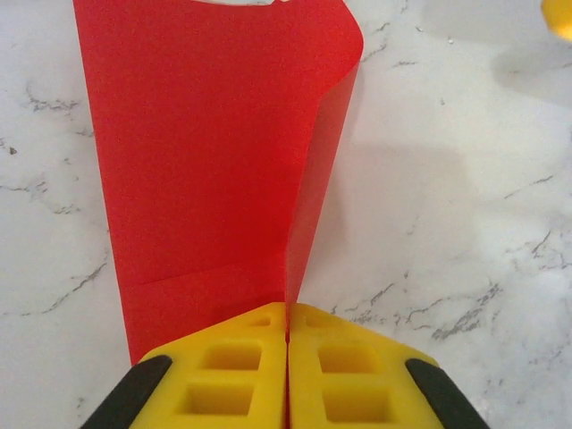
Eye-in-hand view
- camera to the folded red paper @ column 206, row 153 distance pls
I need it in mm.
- 112 mm
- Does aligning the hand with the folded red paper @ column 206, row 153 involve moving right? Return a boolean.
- false
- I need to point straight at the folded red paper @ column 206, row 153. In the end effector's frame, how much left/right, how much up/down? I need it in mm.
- left: 27 mm and up: 34 mm
